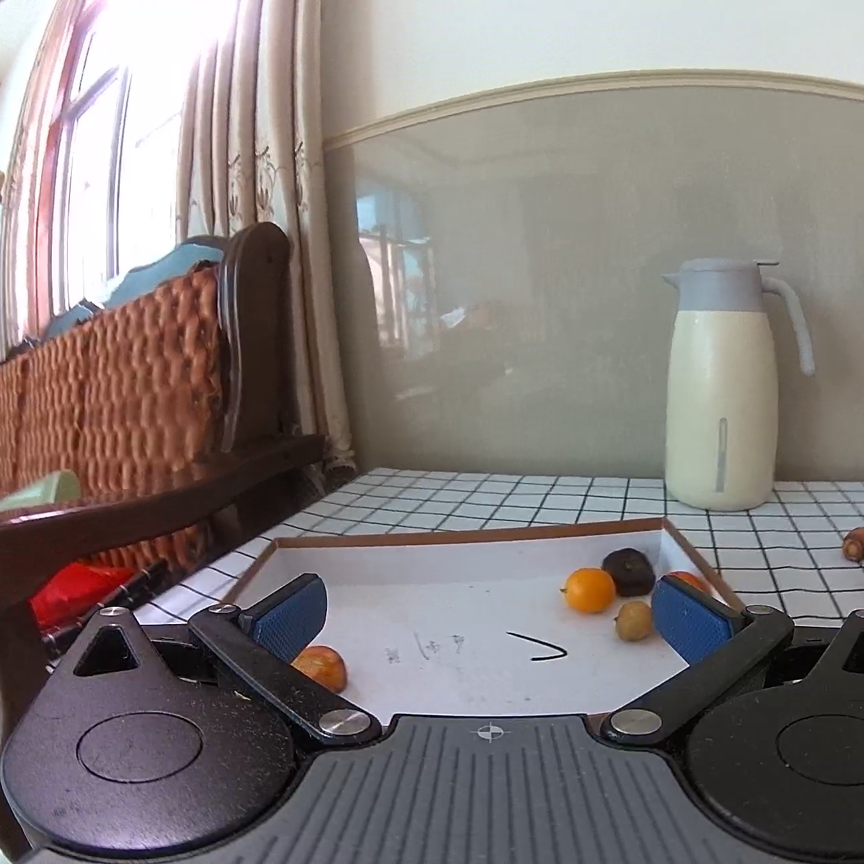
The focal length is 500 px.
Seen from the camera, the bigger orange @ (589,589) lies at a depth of 33.7 centimetres.
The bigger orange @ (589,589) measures 3.8 centimetres across.
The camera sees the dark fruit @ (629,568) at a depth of 36.3 centimetres.
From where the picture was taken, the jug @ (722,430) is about 47.7 centimetres away.
